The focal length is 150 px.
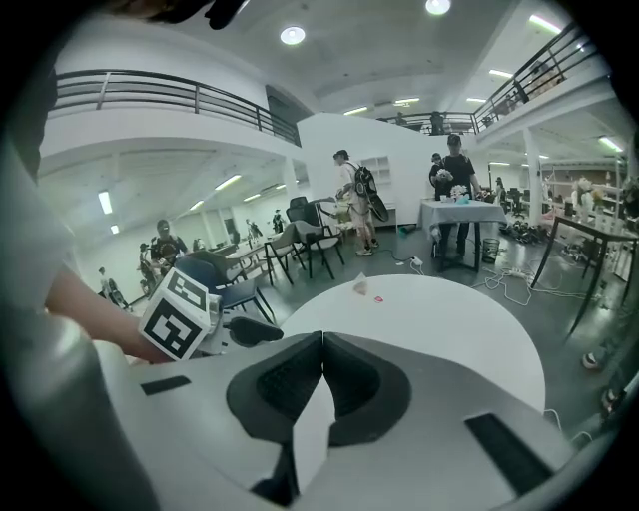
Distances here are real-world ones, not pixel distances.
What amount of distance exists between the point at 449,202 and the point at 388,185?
2.509 m

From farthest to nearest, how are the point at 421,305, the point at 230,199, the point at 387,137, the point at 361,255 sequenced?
the point at 230,199 > the point at 387,137 > the point at 361,255 > the point at 421,305

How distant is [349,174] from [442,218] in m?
1.477

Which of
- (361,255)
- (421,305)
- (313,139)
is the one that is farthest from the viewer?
(313,139)

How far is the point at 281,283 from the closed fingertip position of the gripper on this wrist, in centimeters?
214.9

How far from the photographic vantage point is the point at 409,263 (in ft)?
6.314

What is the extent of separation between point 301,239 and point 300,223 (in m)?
0.270

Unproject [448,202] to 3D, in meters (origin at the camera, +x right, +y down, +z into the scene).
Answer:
(1.447, -0.627, 1.388)

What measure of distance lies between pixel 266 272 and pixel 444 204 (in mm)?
2865

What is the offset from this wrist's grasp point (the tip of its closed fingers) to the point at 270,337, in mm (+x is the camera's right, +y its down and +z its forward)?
(-86, 89, 129)

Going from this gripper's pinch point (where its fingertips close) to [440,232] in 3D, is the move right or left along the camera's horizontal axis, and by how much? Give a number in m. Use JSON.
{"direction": "right", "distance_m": 1.264}

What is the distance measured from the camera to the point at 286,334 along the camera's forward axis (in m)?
0.321

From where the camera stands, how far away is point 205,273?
1.130 m

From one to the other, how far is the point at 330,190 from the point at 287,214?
2.105 m

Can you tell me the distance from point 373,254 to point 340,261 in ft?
1.958

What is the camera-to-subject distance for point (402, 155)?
10.488 feet

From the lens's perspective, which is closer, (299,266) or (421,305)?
(421,305)

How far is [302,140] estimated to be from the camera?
3902 millimetres

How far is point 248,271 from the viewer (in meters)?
2.576

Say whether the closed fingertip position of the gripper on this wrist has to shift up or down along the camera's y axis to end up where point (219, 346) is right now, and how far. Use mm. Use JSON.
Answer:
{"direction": "down", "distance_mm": 60}

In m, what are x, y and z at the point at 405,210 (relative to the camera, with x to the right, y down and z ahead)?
(2.230, -1.253, 3.688)

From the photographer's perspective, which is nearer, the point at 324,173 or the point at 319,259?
the point at 319,259

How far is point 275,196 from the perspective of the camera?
528.3 cm

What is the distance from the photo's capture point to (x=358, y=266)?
2166 mm

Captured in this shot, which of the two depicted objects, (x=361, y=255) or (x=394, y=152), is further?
(x=394, y=152)

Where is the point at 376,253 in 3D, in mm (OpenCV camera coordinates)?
(939, -58, 2556)

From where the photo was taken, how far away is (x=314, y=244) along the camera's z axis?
6.734ft
